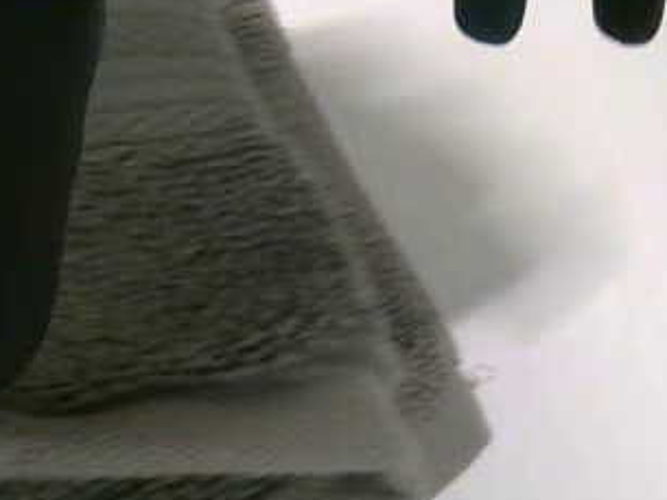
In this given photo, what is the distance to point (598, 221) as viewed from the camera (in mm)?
269

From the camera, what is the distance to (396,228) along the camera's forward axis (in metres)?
0.218

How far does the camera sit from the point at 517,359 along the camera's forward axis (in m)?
0.224

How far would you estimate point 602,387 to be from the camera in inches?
9.42

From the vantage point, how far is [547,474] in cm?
21.4

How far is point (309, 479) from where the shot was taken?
17.2 cm

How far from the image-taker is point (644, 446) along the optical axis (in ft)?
0.791

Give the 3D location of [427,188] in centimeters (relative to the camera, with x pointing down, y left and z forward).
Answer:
(-1.6, -2.5, 23.0)

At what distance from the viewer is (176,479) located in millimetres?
156

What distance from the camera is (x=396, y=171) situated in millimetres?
226
